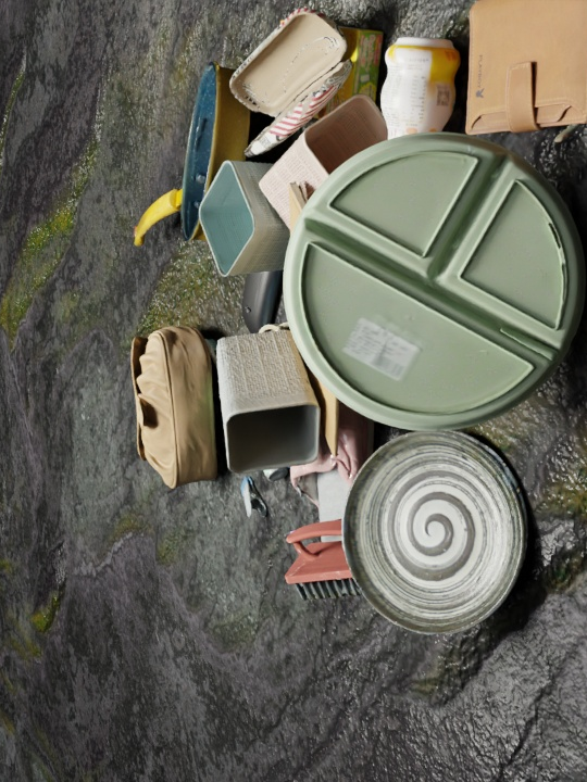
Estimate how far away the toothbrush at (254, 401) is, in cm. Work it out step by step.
Opposite edges: (255, 333), (270, 471)
True size across the view ≈ 16.8 cm
Size in the image = √((270 − 255)² + (471 − 333)²) = 139 px
Focal length ≈ 1000 px
Depth = focal length × true size / size in the image = 1000 × 16.8 / 139 = 120.9 cm
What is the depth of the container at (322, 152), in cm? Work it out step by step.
Opposite edges: (269, 203), (375, 105)
True size across the view ≈ 13.3 cm
Size in the image = √((375 − 269)² + (203 − 105)²) = 144 px
Depth = focal length × true size / size in the image = 1000 × 13.3 / 144 = 92.4 cm
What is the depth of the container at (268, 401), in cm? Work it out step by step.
Opposite edges: (269, 329), (269, 469)
True size across the view ≈ 13.8 cm
Size in the image = 469 − 329 = 140 px
Depth = focal length × true size / size in the image = 1000 × 13.8 / 140 = 98.6 cm
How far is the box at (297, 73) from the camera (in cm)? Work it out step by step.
Opposite edges: (347, 46), (244, 154)
True size across the view ≈ 14.1 cm
Size in the image = √((347 − 244)² + (154 − 46)²) = 149 px
Depth = focal length × true size / size in the image = 1000 × 14.1 / 149 = 94.6 cm
